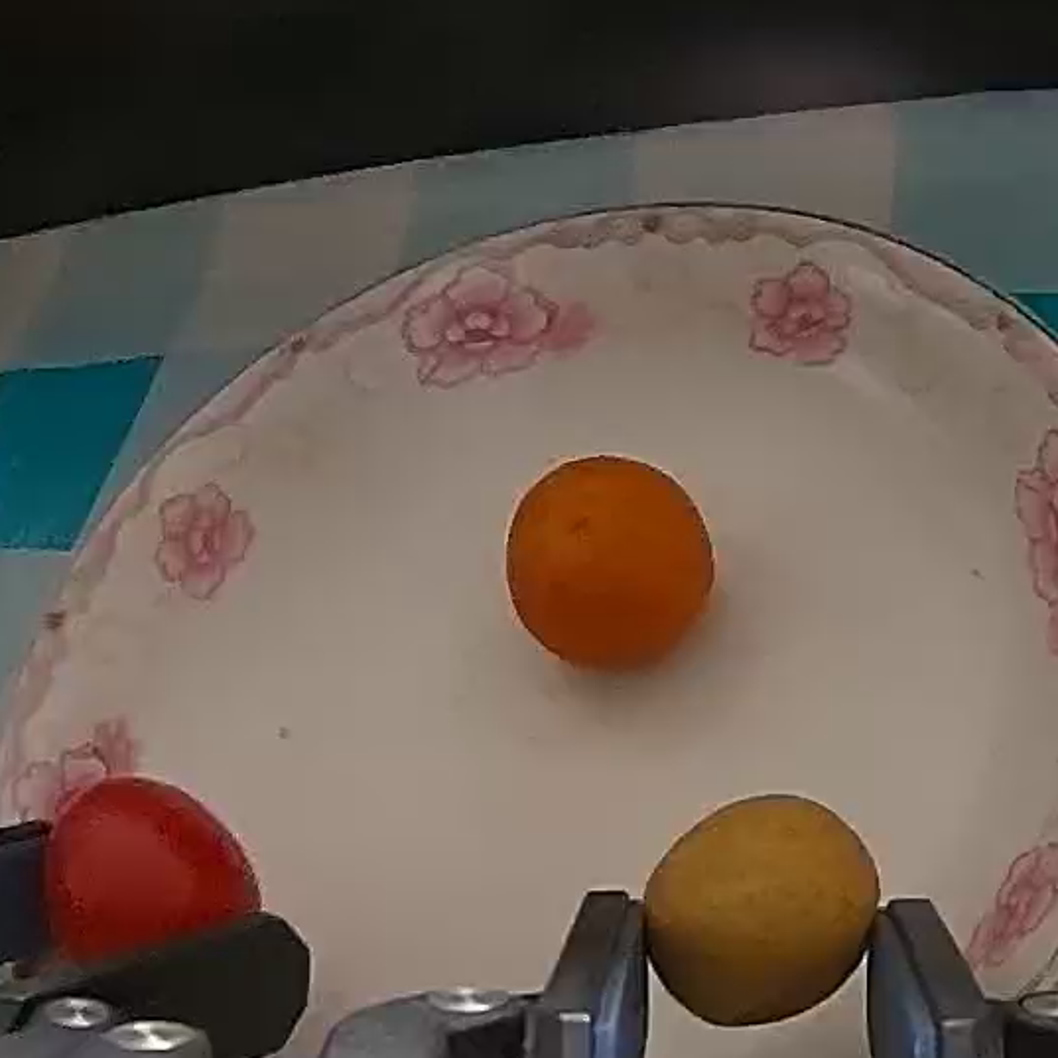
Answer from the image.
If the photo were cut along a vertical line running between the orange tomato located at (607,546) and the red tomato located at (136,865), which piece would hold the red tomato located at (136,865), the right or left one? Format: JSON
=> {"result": "left"}
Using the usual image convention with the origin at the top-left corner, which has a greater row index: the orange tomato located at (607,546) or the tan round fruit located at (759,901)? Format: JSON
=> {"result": "the tan round fruit"}
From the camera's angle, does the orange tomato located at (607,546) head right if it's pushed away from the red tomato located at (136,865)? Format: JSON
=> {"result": "yes"}
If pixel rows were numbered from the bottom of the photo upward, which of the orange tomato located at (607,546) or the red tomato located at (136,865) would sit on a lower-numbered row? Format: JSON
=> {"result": "the red tomato"}
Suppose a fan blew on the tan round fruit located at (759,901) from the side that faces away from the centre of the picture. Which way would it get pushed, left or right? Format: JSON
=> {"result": "left"}
